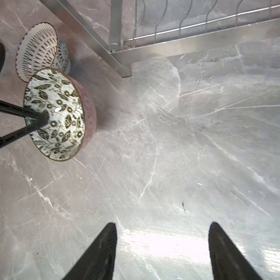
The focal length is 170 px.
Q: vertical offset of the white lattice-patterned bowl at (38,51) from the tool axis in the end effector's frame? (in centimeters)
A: 8.3cm up
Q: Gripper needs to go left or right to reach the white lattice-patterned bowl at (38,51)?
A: left
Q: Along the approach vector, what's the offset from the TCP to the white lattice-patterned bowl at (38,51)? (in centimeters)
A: 32.6cm
